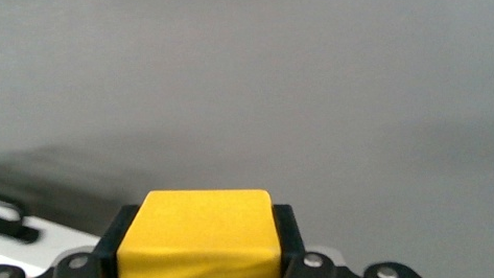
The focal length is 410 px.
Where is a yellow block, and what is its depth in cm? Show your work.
Location: (198, 253)
Opposite edges: (118, 263), (279, 263)
Apparent size = 279 − 118 = 161 px
Real size ≈ 4.5 cm
Depth = focal length × real size ÷ apparent size = 410 × 4.5 ÷ 161 = 11.5 cm
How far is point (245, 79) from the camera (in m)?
0.510
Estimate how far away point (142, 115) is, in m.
0.532
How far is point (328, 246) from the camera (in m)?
0.538
